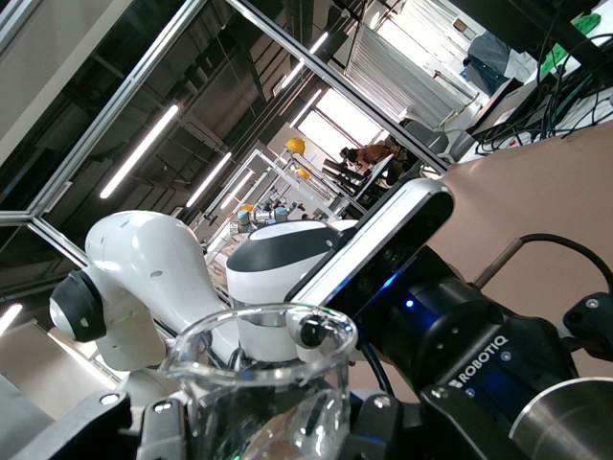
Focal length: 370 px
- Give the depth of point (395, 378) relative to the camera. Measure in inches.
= 26.8
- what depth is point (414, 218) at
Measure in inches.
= 7.7
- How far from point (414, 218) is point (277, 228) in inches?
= 5.9
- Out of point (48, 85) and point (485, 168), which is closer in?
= point (485, 168)
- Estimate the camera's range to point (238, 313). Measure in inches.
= 5.9
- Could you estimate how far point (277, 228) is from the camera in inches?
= 12.6
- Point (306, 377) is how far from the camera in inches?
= 4.2
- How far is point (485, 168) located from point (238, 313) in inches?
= 42.5
